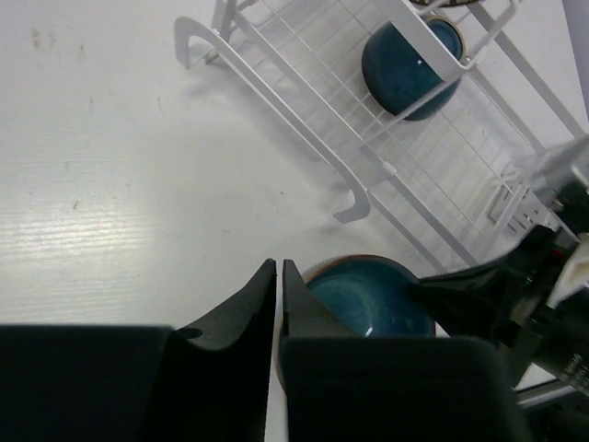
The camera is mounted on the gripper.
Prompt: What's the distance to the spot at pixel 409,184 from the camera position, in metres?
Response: 0.477 metres

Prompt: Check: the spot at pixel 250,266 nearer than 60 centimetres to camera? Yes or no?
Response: yes

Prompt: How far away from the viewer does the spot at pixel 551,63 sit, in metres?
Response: 0.629 metres

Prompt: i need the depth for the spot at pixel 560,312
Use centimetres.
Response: 19.6 centimetres

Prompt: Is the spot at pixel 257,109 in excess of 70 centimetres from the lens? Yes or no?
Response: no

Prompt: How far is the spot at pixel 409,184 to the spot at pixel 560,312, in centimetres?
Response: 29.8 centimetres

